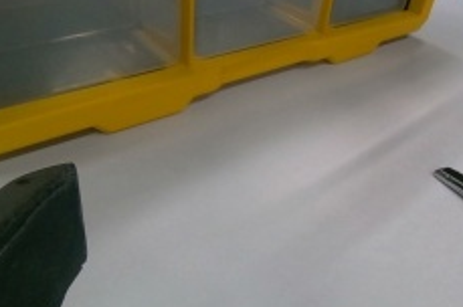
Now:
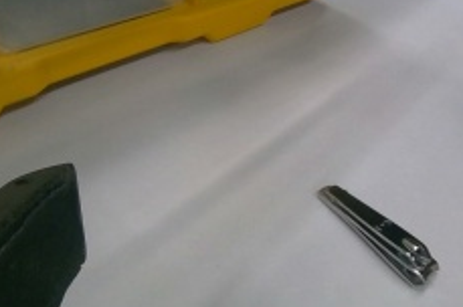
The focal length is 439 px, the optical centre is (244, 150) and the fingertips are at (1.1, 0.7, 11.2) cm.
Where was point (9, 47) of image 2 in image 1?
[200, 55]
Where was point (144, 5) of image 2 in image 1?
[286, 30]
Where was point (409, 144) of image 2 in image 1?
out of view
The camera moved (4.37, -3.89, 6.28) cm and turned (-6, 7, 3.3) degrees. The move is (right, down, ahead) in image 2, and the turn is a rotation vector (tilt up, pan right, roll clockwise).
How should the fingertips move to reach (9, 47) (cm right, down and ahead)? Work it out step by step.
In image 1: (200, 55)
Lens distortion: small
With the camera's turn undone = (200, 55) rotated by (6, -7, -3.3) degrees = (136, 7)
Disparity in x = 136 − 9 = 127 px
Pixels from centre = 136 − 244 = -108 px
Depth = (focal length × move right − pixels from centre × move ahead) / disparity = (439 × 4.37 − (-108) × 6.28) / 127 = (1918.43 − (-678.24)) / 127 = 2596.67 / 127 = 20.4 cm
Right of the camera ≈ -11.0 cm
Down from the camera ≈ -4.9 cm
From the fingertips = (right, down, depth) − fingertips = (-11.0, -4.9, 20.4) − (1.1, 0.7, 11.2) = (-12.1, -5.6, 9.2) cm
Would the fingertips close on that exact spot? no
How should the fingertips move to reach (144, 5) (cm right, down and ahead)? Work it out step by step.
In image 1: (286, 30)
Lens distortion: small
With the camera's turn undone = (286, 30) rotated by (6, -7, -3.3) degrees = (224, -21)
Disparity in x = 224 − 144 = 80 px
Pixels from centre = 224 − 244 = -20 px
Depth = (focal length × move right − pixels from centre × move ahead) / disparity = (439 × 4.37 − (-20) × 6.28) / 80 = (1918.43 − (-125.6)) / 80 = 2044.03 / 80 = 25.6 cm
Right of the camera = (x − centre x) × depth / focal length = (144 − 244) × 25.6 / 439 = -5.8 cm
Down from the camera = (y − centre y) × depth / focal length = (5 − 150) × 25.6 / 439 = -8.5 cm
From the fingertips = (right, down, depth) − fingertips = (-5.8, -8.5, 25.6) − (1.1, 0.7, 11.2) = (-6.9, -9.2, 14.4) cm
Would the fingertips close on that exact spot? no
